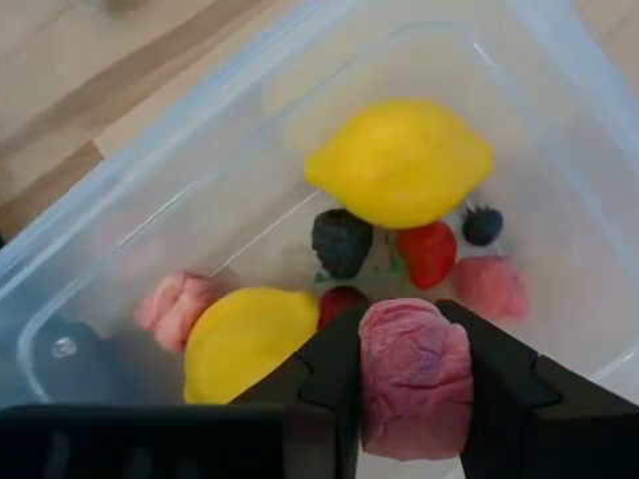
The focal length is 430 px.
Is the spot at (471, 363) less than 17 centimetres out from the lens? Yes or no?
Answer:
Yes
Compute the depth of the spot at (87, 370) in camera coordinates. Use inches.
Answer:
The depth of the spot at (87, 370) is 6.8 inches.
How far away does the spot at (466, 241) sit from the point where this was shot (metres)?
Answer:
The distance from the camera to the spot at (466, 241) is 0.167 metres.
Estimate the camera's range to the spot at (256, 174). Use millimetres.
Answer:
The z-distance from the camera to the spot at (256, 174) is 179 millimetres.
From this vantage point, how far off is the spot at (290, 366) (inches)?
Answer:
From the viewpoint of this photo, the spot at (290, 366) is 2.7 inches away.
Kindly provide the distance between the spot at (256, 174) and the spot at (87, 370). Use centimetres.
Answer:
The spot at (256, 174) and the spot at (87, 370) sit about 10.2 centimetres from each other.
